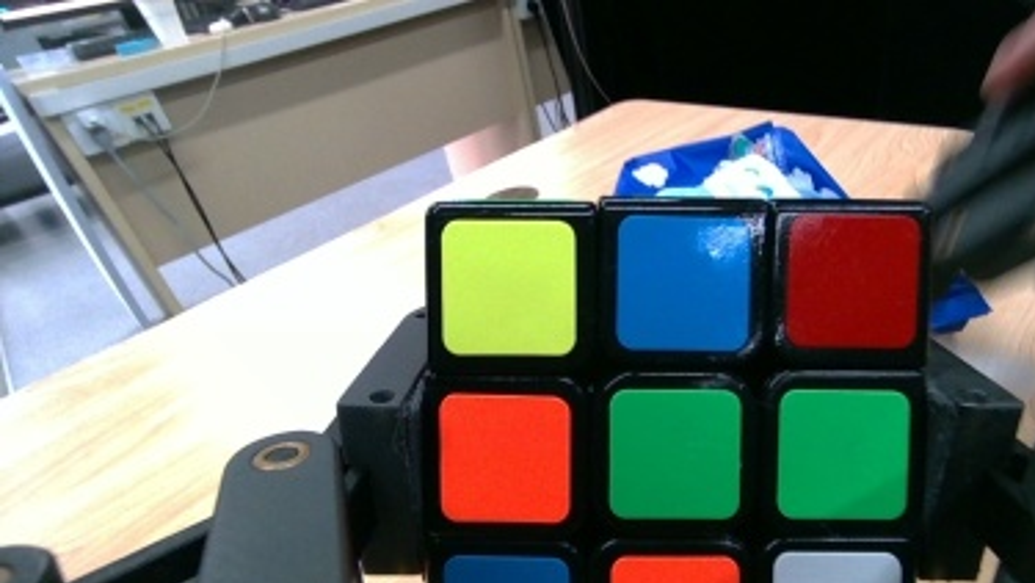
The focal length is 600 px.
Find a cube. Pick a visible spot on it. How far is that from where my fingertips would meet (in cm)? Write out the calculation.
Where the fingertips would meet: pixel (637, 342), depth ≈ 11.2 cm
Cube: pixel (677, 443), depth ≈ 7.2 cm
Forward = object depth - fingertip depth = 7.2 - 11.2 = -4.0 cm
Right of the fingertips ≈ 0.1 cm
Down from the fingertips ≈ 1.1 cm
Total distance = sqrt(forward^2 + right^2 + down^2) = sqrt((-4.0)^2 + 0.1^2 + 1.1^2) = 4.1 cm
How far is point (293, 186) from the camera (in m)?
1.500
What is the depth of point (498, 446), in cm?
7.4
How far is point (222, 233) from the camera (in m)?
1.422
